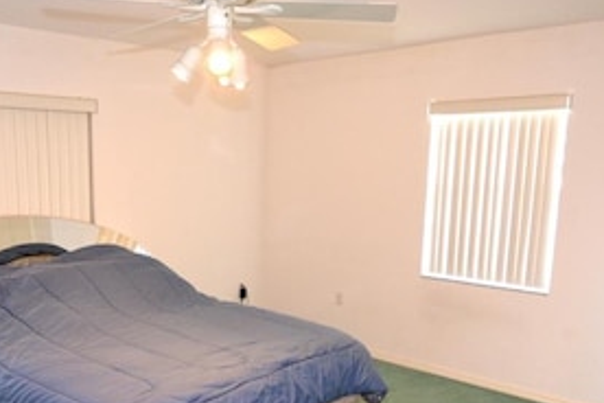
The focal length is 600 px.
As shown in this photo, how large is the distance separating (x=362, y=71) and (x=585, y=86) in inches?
62.1

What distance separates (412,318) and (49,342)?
2.88 meters

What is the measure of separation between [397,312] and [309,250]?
0.95m

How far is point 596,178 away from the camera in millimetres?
3981

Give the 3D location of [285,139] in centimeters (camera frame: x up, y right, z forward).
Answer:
(52, -18, 543)

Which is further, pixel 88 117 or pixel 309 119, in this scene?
pixel 309 119

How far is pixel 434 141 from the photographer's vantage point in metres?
4.64

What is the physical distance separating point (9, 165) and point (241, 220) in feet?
7.18

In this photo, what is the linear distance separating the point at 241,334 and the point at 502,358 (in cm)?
219

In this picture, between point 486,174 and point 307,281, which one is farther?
point 307,281

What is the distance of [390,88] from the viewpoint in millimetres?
4815

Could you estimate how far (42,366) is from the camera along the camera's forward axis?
2.37 metres

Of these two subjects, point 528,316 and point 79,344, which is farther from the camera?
point 528,316

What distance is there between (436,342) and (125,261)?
94.0 inches

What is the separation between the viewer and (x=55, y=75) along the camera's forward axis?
3.98 metres

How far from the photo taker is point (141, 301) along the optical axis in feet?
11.1

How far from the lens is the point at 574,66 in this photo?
406 centimetres

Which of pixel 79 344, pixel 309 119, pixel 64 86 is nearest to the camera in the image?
pixel 79 344

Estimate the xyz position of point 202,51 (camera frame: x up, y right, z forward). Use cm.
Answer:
(59, -42, 251)

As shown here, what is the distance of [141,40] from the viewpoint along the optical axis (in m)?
4.28

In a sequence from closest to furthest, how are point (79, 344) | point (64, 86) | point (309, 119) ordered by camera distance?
point (79, 344) < point (64, 86) < point (309, 119)

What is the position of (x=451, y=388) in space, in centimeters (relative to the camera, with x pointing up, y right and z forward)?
(-132, 103, 426)

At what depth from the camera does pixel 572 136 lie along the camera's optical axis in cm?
407
